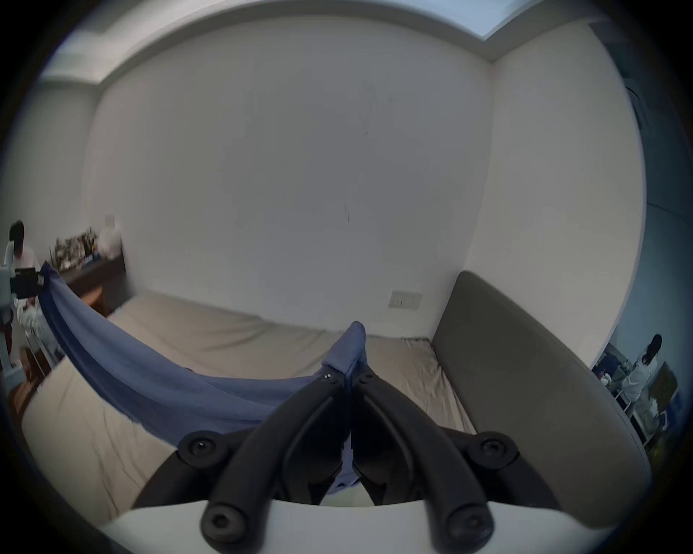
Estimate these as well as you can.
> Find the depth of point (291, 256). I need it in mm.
986 millimeters
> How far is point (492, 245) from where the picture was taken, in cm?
82.4 centimeters
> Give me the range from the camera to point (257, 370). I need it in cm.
75.2 centimeters
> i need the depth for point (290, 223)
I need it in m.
0.927 meters
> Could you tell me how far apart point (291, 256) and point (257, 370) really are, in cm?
55.4 centimeters
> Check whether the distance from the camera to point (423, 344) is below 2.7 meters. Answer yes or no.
yes
